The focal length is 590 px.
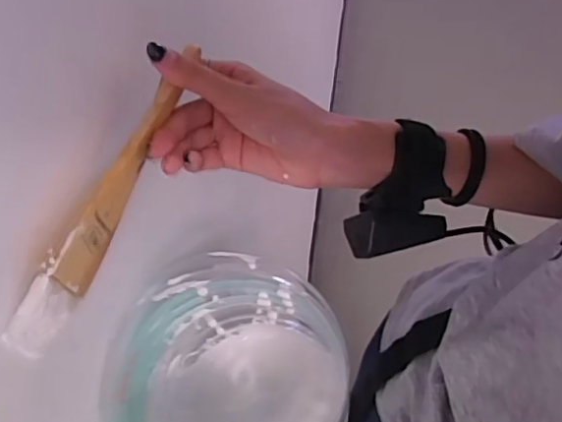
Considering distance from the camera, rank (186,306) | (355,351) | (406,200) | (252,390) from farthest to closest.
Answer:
(355,351), (252,390), (186,306), (406,200)

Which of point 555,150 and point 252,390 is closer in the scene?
point 555,150

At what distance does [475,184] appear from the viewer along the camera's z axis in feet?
1.316

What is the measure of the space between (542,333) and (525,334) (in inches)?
0.87

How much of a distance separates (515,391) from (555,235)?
3.87 inches

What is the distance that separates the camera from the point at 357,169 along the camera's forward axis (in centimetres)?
37.8

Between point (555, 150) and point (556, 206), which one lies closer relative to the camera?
point (555, 150)

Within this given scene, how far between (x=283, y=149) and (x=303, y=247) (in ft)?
1.270

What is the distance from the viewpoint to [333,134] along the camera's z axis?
361mm

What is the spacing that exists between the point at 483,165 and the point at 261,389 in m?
0.285

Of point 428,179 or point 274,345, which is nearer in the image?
point 428,179

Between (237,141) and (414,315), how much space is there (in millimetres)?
234

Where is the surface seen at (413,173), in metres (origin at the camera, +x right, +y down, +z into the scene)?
(0.089, -0.025, 0.389)

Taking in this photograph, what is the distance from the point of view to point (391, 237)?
15.47 inches

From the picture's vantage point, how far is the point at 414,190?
39.2cm

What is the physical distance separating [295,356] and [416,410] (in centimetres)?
12.9

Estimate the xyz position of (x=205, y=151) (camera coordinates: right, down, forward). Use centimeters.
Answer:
(-4.8, -3.8, 38.8)

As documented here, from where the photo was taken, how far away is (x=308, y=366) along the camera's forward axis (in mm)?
553

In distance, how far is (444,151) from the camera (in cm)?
39.2

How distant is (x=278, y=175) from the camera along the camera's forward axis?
15.16 inches

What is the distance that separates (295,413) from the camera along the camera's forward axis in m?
0.539

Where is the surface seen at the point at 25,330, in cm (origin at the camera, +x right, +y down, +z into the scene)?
(-12.1, 5.7, 29.0)

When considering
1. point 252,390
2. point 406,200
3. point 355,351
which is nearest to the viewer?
point 406,200
